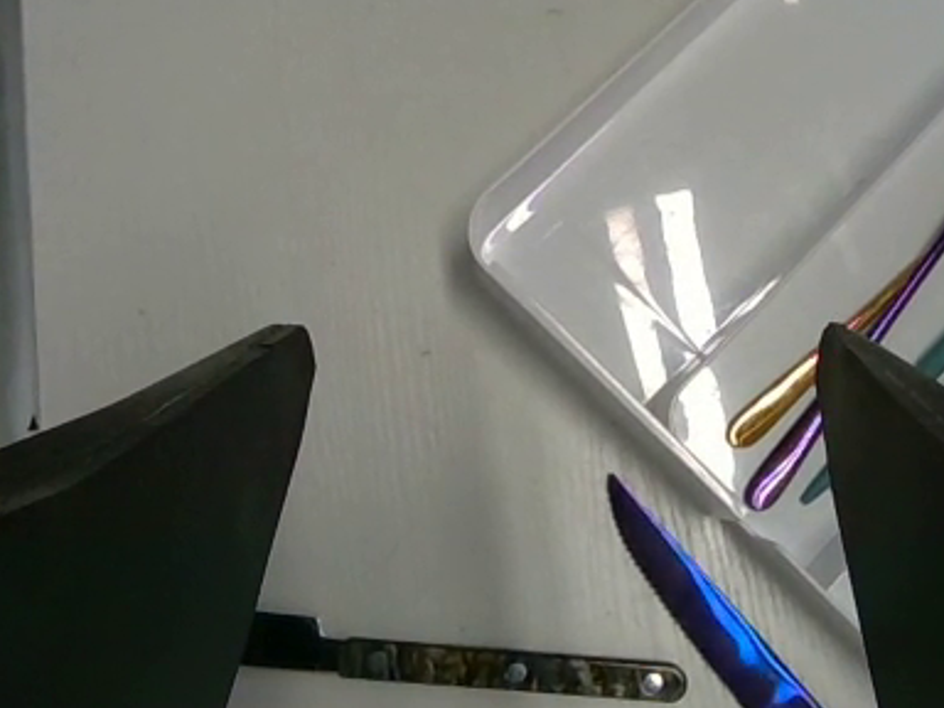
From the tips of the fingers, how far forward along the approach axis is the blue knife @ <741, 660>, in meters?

0.018 m

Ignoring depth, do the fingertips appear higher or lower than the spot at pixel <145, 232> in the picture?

lower

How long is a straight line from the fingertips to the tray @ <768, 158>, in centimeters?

24.5 cm

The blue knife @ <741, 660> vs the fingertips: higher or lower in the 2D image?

lower

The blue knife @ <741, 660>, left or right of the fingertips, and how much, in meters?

right 0.054 m

